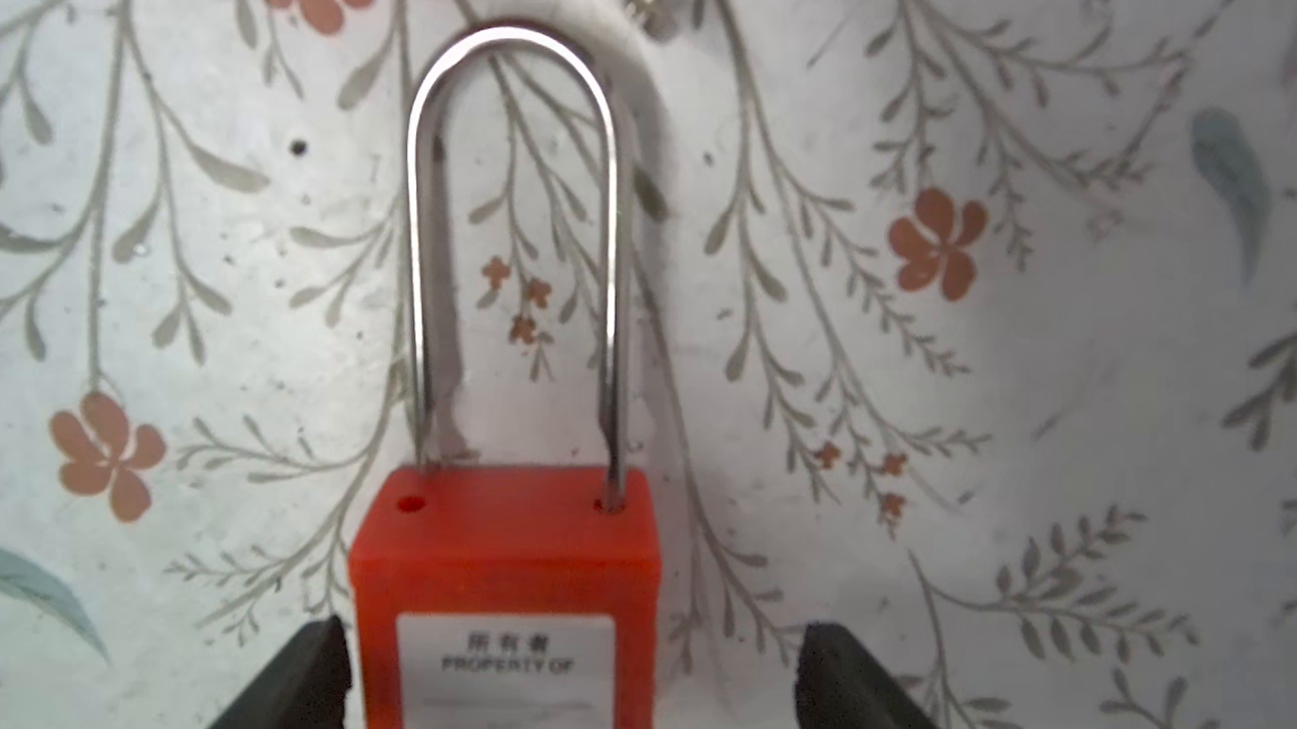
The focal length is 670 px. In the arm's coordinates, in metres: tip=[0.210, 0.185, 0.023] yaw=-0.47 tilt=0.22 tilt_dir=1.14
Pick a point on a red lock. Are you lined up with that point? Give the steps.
Red lock: at (507, 560)
Where the gripper would land: (568, 663)
Error right in the image ≈ -0.007 m
Error up in the image ≈ 0.021 m
Image right, in the arm's axes = (cos(yaw), sin(yaw)) = (cos(-0.47), sin(-0.47)) = (0.892, -0.453)
Image up, in the arm's axes = (-sin(yaw), cos(yaw)) = (0.453, 0.892)
Move = error right * image right + error up * image up = -0.007 * (0.892, -0.453) + 0.021 * (0.453, 0.892) = (0.003, 0.022) m
Goal = tip + move = (0.210, 0.185) + (0.003, 0.022) = (0.213, 0.207) m
Length of the move = sqrt(0.003^2 + 0.022^2) = 0.022 m
Lined up (within 0.02 m)? 0.022 >= 0.02, so no
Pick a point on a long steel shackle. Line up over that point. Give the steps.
Long steel shackle: at (512, 40)
Where the gripper would land: (568, 663)
Error right in the image ≈ -0.006 m
Error up in the image ≈ 0.079 m
Image right, in the arm's axes = (cos(yaw), sin(yaw)) = (cos(-0.47), sin(-0.47)) = (0.892, -0.453)
Image up, in the arm's axes = (-sin(yaw), cos(yaw)) = (0.453, 0.892)
Move = error right * image right + error up * image up = -0.006 * (0.892, -0.453) + 0.079 * (0.453, 0.892) = (0.030, 0.073) m
Goal = tip + move = (0.210, 0.185) + (0.030, 0.073) = (0.240, 0.258) m
Length of the move = sqrt(0.030^2 + 0.073^2) = 0.079 m
Lined up before the move (within 0.02 m)? 0.079 >= 0.02, so no
